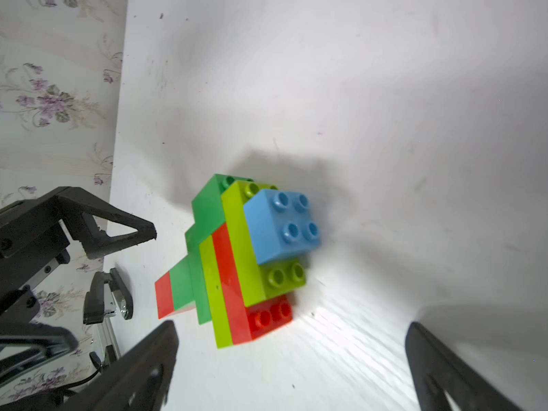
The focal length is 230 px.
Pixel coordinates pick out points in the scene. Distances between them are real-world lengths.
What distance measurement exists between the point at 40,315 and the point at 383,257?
0.803 meters

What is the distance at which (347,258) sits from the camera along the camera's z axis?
11.9 cm

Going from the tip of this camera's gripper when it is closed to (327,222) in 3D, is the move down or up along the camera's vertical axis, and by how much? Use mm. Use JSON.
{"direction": "up", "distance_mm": 41}

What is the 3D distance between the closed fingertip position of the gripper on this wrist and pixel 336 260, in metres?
0.046

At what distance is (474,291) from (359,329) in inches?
2.06

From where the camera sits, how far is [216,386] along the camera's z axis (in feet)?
0.676

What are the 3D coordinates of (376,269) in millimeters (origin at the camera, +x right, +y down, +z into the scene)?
(49, 28, 108)

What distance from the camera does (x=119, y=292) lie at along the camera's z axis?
16.74 inches

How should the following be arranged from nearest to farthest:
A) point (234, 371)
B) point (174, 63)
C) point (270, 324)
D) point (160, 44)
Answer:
1. point (270, 324)
2. point (234, 371)
3. point (174, 63)
4. point (160, 44)

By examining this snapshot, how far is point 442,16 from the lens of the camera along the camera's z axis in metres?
0.090

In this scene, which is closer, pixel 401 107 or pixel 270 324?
pixel 401 107

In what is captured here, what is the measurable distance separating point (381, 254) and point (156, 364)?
101mm

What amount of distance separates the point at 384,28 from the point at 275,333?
6.82 inches

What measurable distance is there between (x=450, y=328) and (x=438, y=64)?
9.9cm

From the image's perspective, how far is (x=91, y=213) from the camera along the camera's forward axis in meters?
0.216

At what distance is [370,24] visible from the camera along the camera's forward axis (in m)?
0.112

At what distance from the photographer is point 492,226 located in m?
0.078

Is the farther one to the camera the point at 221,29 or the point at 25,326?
the point at 221,29

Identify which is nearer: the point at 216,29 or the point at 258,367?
the point at 258,367

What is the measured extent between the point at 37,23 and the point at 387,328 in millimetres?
739

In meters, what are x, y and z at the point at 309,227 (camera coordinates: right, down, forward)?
(0.019, 0.011, 0.124)

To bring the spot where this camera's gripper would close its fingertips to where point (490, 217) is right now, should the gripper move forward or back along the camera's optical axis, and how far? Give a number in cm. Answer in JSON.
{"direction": "back", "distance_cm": 1.7}

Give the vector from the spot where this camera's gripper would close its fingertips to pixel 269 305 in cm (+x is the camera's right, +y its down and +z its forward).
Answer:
(-0.8, 0.3, 3.7)

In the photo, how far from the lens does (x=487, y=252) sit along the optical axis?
0.079 meters

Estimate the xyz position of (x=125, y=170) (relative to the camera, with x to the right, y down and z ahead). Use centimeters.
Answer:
(-28.8, -6.4, 46.5)

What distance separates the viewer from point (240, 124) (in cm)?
18.8

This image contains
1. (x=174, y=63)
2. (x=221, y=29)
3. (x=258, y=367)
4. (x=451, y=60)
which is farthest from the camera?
(x=174, y=63)
